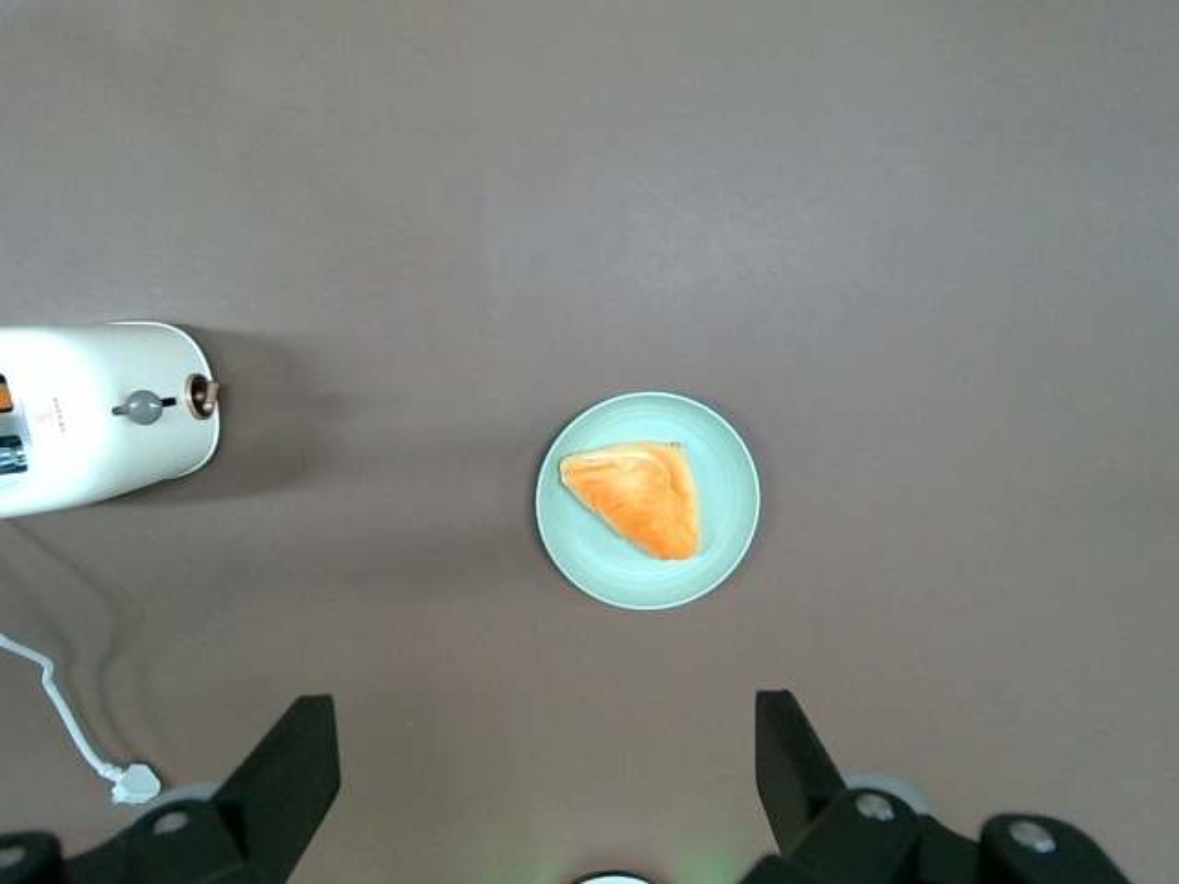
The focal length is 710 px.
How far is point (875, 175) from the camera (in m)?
0.616
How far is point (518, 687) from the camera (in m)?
0.682
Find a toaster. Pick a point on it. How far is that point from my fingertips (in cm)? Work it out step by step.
Where the fingertips would meet: at (553, 687), depth ≈ 15.5 cm
Toaster: at (102, 428), depth ≈ 48.1 cm
Ahead = object depth − fingertip depth = 48.1 − 15.5 = 32.6 cm
Right of the fingertips ≈ -32.9 cm
Down from the fingertips ≈ -6.4 cm
Distance = √(ahead² + right² + down²) = √(32.6² + (-32.9)² + (-6.4)²) = 46.8 cm
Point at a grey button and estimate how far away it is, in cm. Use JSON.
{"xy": [140, 409], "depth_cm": 49.1}
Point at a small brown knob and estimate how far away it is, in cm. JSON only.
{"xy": [203, 393], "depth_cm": 59.3}
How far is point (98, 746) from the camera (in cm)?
68.3
